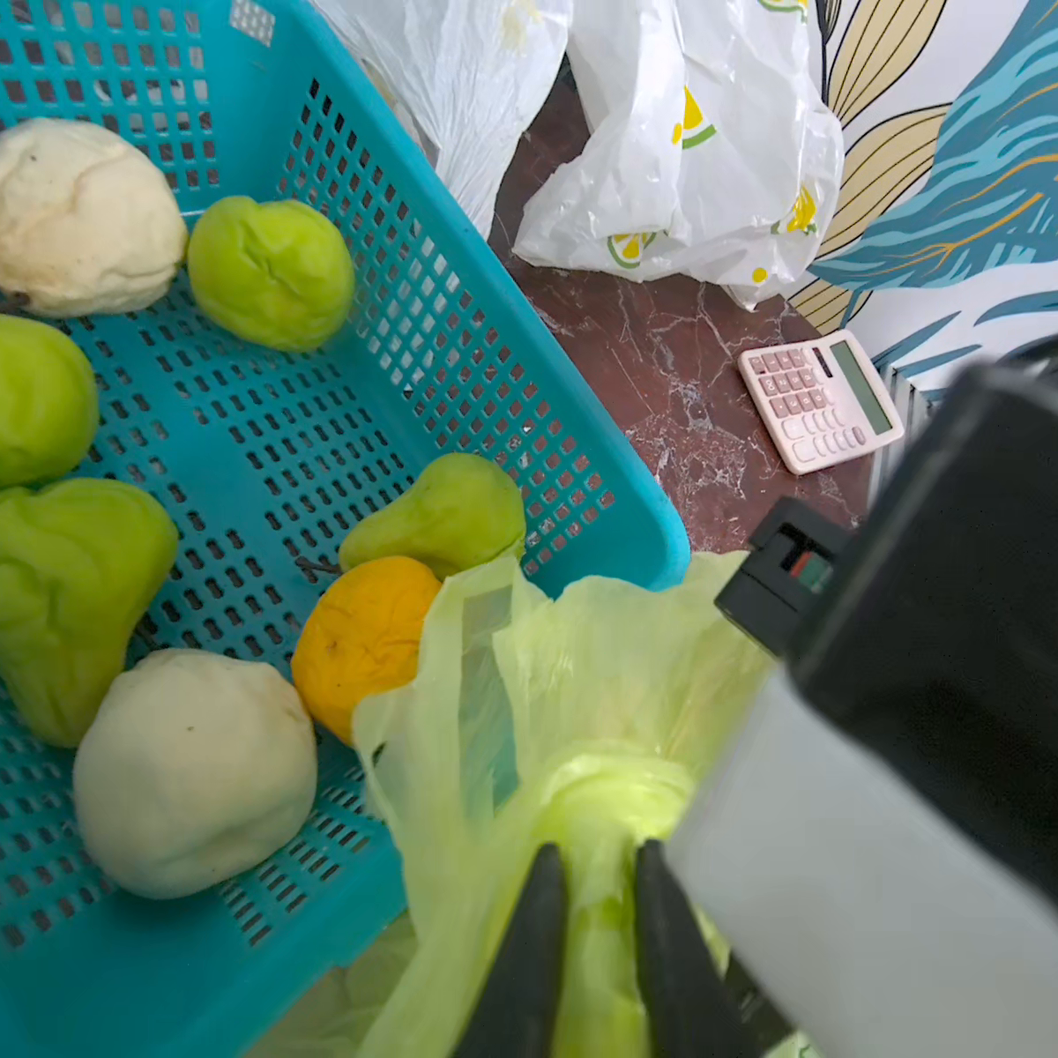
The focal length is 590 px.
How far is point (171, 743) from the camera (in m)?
0.184
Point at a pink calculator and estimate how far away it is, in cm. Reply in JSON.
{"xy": [815, 383], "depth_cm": 56.2}
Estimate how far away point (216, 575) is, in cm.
26.8
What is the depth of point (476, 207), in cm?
35.1
